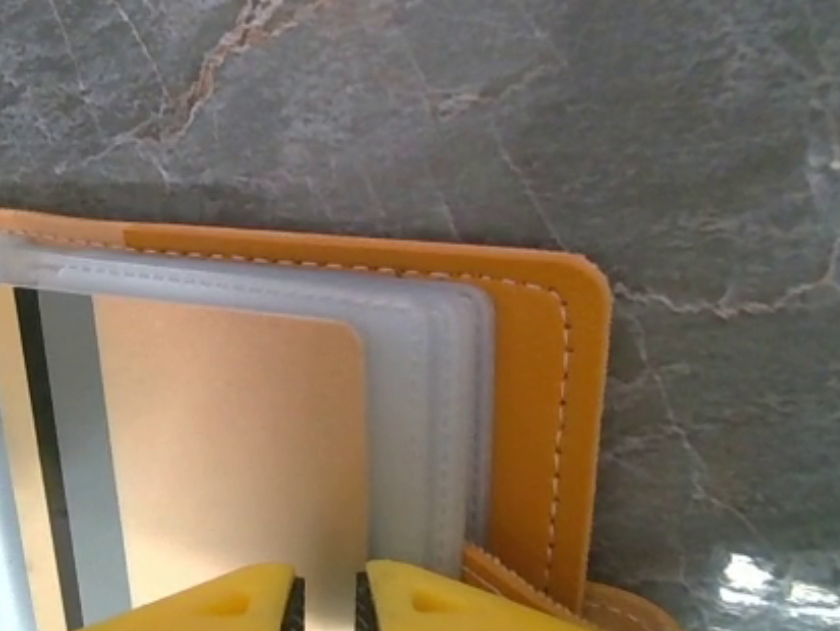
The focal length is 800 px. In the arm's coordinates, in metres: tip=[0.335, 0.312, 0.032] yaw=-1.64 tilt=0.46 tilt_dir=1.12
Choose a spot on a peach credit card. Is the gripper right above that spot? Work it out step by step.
Peach credit card: pixel (220, 446)
Spot straight below the gripper: (339, 586)
Gap right in the picture ≈ -0.016 m
Gap up in the picture ≈ 0.016 m
Picture right, in the arm's axes = (cos(yaw), sin(yaw)) = (cos(-1.64), sin(-1.64)) = (-0.069, -0.998)
Picture up, in the arm's axes = (-sin(yaw), cos(yaw)) = (0.998, -0.069)
Move = gap right × picture right + gap up × picture up = -0.016 × (-0.069, -0.998) + 0.016 × (0.998, -0.069) = (0.017, 0.015) m
New position = tip + move = (0.335, 0.312) + (0.017, 0.015) = (0.352, 0.327) m
Distance to move = √(0.017² + 0.015²) = 0.023 m
Lined up (within 0.02 m)? 0.023 ≥ 0.02, so no
